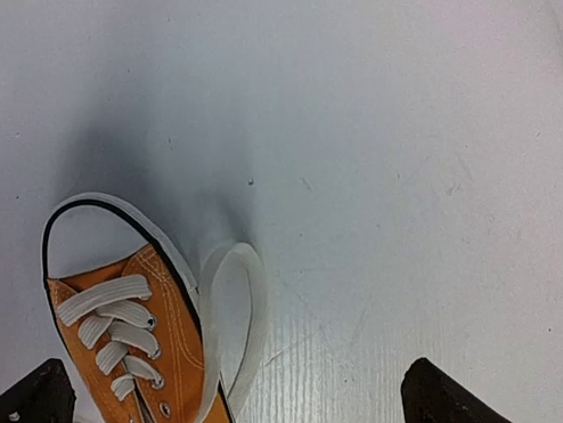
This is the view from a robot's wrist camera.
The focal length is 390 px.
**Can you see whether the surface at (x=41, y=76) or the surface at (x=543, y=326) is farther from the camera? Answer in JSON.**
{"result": "surface at (x=543, y=326)"}

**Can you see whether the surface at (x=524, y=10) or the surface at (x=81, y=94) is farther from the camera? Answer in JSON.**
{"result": "surface at (x=524, y=10)"}

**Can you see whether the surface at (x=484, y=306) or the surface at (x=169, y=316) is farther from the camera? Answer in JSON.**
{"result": "surface at (x=484, y=306)"}

